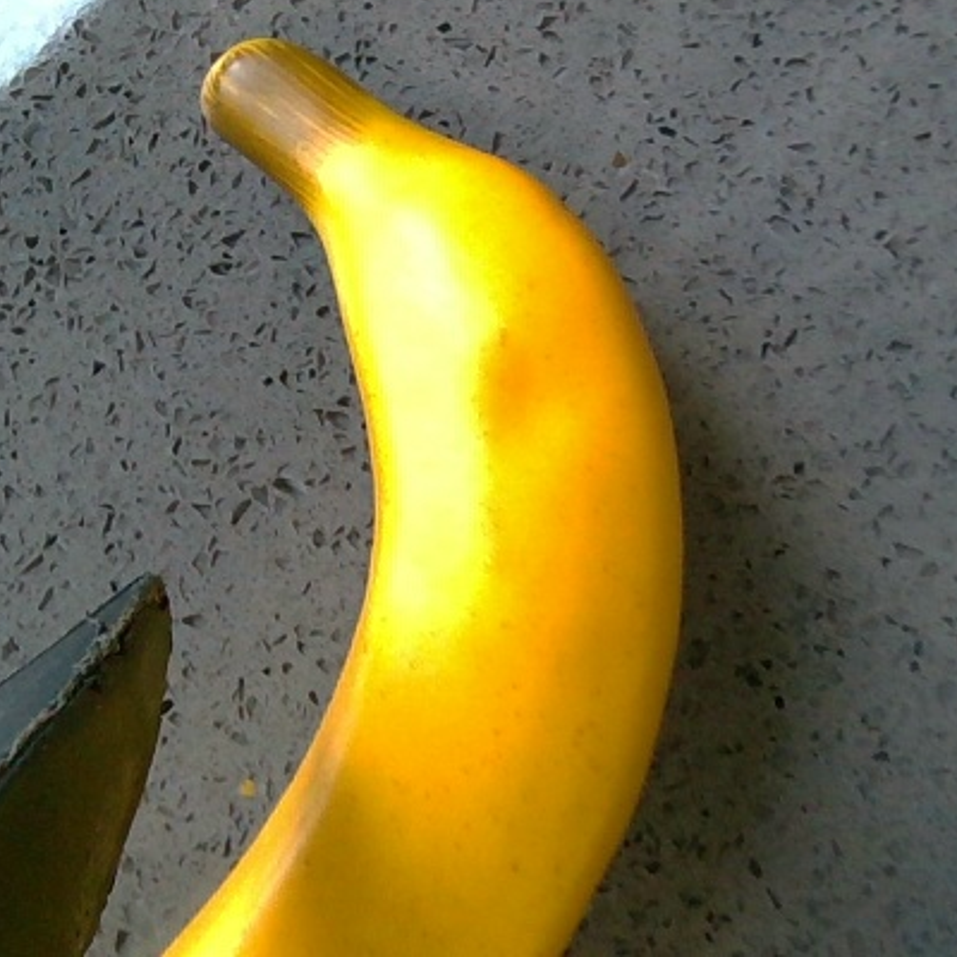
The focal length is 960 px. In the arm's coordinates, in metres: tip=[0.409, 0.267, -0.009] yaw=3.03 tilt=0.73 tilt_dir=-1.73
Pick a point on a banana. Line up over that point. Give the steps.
Banana: pixel (453, 814)
Where the gripper would land: (561, 606)
Offset right in the image ≈ -0.011 m
Offset up in the image ≈ -0.022 m
Image right, in the arm's axes = (cos(yaw), sin(yaw)) = (cos(3.03), sin(3.03)) = (-0.994, 0.111)
Image up, in the arm's axes = (-sin(yaw), cos(yaw)) = (-0.111, -0.994)
Move = offset right × image right + offset up × image up = -0.011 × (-0.994, 0.111) + (-0.022) × (-0.111, -0.994) = (0.013, 0.021) m
Goal = tip + move = (0.409, 0.267) + (0.013, 0.021) = (0.422, 0.288) m
Length of the move = √(0.013² + 0.021²) = 0.025 m
Lined up already (within 0.02 m)? 0.025 ≥ 0.02, so no
